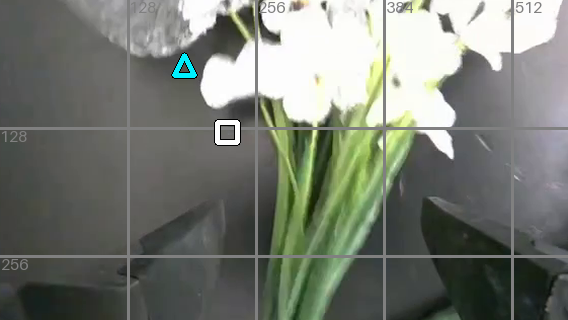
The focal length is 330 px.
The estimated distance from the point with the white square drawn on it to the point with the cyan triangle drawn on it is 37mm.
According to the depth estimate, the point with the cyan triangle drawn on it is 152mm from the camera.
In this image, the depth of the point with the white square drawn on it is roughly 151mm.
